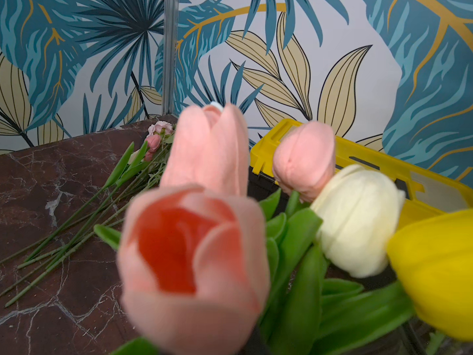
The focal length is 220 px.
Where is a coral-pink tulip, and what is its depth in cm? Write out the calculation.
Pixel: (205, 133)
Edge pixels: (174, 141), (248, 152)
Size in pixels = √((248 − 174)² + (152 − 141)²) = 75 px
True size ≈ 2.8 cm
Depth = focal length × true size ÷ size in pixels = 220 × 2.8 ÷ 75 = 8.2 cm
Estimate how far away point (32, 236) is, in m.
0.38
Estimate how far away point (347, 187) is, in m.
0.10
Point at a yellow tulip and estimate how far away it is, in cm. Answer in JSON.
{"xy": [461, 256], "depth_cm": 6.8}
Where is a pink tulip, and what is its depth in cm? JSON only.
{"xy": [304, 159], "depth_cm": 11.2}
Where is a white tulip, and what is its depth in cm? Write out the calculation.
Pixel: (359, 203)
Edge pixels: (340, 267), (366, 169)
Size in pixels = √((366 − 340)² + (267 − 169)²) = 101 px
True size ≈ 4.2 cm
Depth = focal length × true size ÷ size in pixels = 220 × 4.2 ÷ 101 = 9.1 cm
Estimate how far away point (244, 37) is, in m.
0.59
